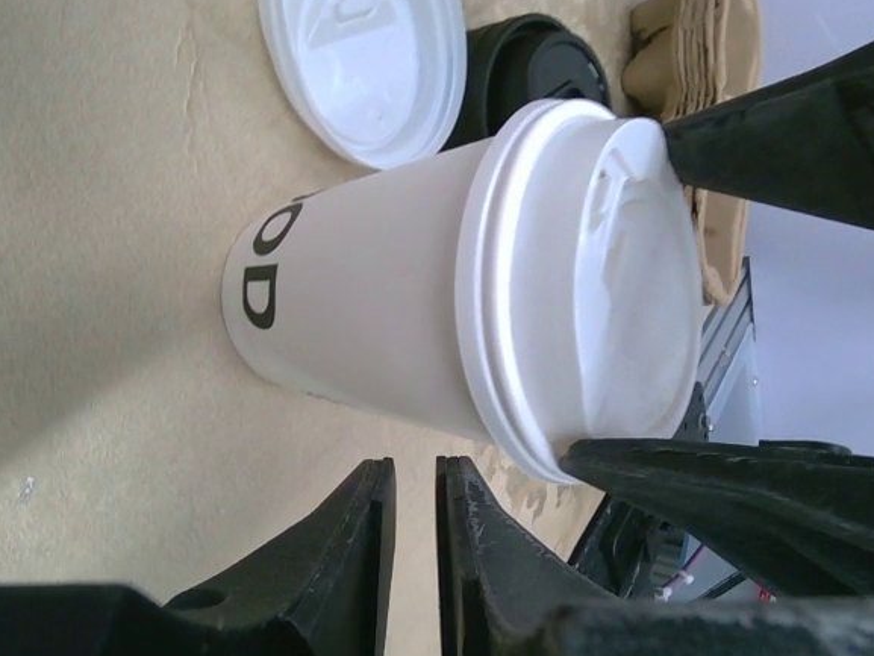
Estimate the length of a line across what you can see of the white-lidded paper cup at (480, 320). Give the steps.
Physical size ≈ 7.9 cm
Opposite edges: (416, 162), (545, 479)
Apparent size = √((545 − 416)² + (479 − 162)²) = 342 px
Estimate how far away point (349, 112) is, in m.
0.229
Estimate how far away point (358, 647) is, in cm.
9.3
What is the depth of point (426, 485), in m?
0.285
